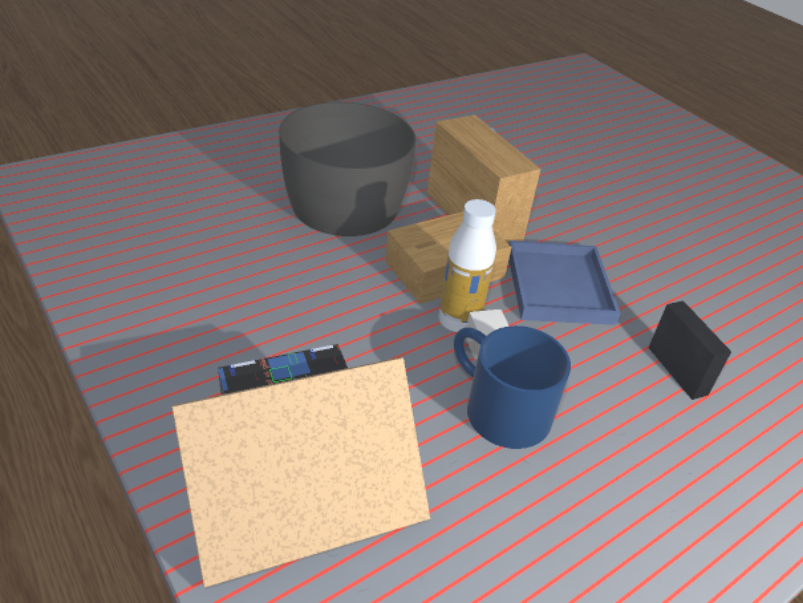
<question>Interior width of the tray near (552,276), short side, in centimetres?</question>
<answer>10</answer>
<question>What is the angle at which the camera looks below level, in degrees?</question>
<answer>41</answer>
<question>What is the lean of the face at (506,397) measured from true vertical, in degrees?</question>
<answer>0</answer>
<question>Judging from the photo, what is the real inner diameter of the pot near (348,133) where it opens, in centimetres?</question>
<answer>15</answer>
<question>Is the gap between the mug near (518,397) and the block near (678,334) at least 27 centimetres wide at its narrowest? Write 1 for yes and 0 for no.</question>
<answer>0</answer>
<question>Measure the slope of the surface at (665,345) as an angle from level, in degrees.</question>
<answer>90</answer>
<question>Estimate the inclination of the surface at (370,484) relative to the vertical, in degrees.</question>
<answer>42</answer>
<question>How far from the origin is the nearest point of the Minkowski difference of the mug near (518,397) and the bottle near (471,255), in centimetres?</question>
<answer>5</answer>
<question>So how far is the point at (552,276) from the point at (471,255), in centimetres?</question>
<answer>18</answer>
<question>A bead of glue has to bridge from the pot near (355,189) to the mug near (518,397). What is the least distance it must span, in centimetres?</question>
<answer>22</answer>
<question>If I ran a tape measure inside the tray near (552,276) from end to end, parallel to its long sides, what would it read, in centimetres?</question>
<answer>11</answer>
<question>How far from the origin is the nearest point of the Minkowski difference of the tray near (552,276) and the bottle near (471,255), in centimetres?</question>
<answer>4</answer>
